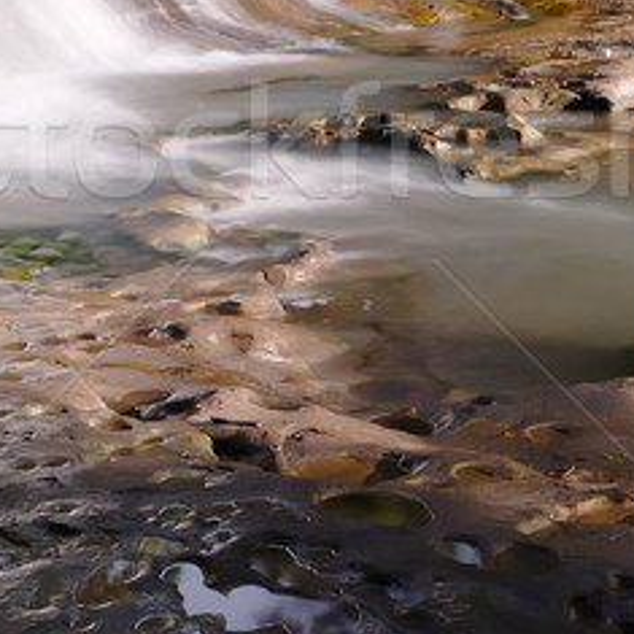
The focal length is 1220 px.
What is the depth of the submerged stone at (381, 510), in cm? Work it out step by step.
Edges: (317, 499), (433, 517)
Actual size ≈ 18.7 cm
Size in the image = √((433 - 317)² + (517 - 499)²) = 117 px
Depth = focal length × actual size / size in the image = 1220 × 18.7 / 117 = 195.0 cm
